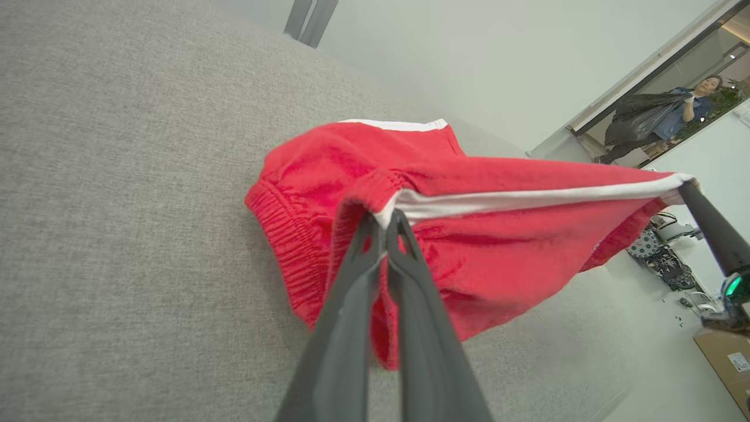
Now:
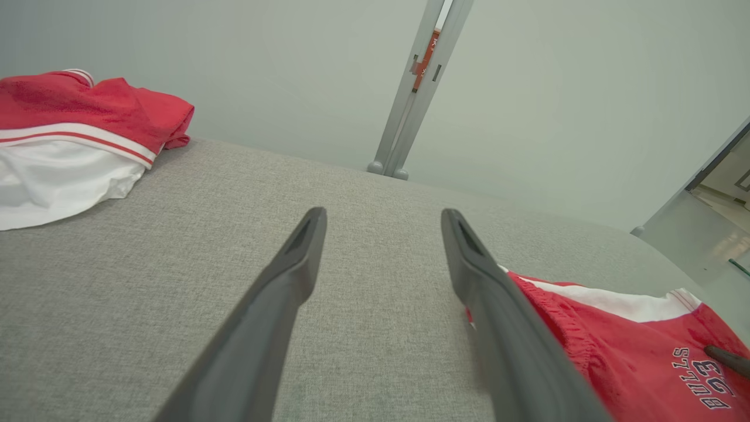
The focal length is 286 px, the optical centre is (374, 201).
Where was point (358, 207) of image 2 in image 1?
[239, 48]
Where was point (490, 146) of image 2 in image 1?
[412, 42]
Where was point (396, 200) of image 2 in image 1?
[291, 56]
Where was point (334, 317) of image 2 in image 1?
[185, 140]
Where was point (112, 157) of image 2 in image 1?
out of view
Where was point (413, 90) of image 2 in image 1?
out of view
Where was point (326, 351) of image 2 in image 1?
[167, 168]
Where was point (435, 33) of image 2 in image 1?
out of view
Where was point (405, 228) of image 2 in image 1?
[293, 82]
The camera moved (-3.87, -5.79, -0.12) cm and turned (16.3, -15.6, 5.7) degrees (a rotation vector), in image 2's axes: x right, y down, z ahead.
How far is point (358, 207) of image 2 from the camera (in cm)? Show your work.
In image 1: (239, 48)
Lens distortion: small
With the camera's turn undone = (239, 48) rotated by (-16.3, 15.6, -5.7) degrees = (325, 157)
Disparity in y = 157 - 207 = -50 px
Pixels from centre = 157 - 201 = -44 px
Depth = (focal length · move down - pixels from centre · move ahead) / disparity = (286 · (-5.79) - (-44) · (-0.12)) / (-50) = (-1655.94 - 5.28) / (-50) = -1661.22 / (-50) = 33.2 cm
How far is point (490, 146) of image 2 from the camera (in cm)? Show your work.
In image 1: (412, 42)
Lens distortion: small
With the camera's turn undone = (412, 42) rotated by (-16.3, 15.6, -5.7) degrees = (476, 123)
Disparity in y = 123 - 146 = -23 px
Pixels from centre = 123 - 201 = -78 px
Depth = (focal length · move down - pixels from centre · move ahead) / disparity = (286 · (-5.79) - (-78) · (-0.12)) / (-23) = (-1655.94 - 9.36) / (-23) = -1665.3 / (-23) = 72.4 cm
